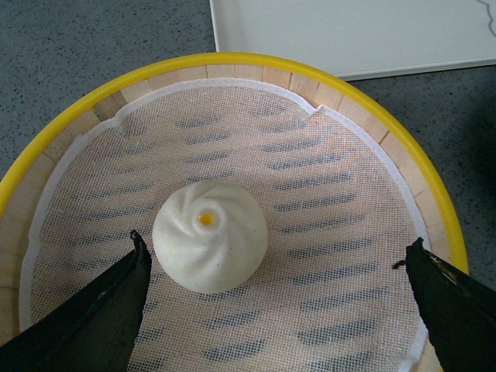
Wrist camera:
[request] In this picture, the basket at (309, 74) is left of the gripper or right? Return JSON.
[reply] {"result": "right"}
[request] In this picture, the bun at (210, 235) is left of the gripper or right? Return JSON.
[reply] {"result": "left"}
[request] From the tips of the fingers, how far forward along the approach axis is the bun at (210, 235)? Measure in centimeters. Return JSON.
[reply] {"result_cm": 2.7}
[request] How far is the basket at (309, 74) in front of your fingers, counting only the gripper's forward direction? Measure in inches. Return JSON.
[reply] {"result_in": 4.1}
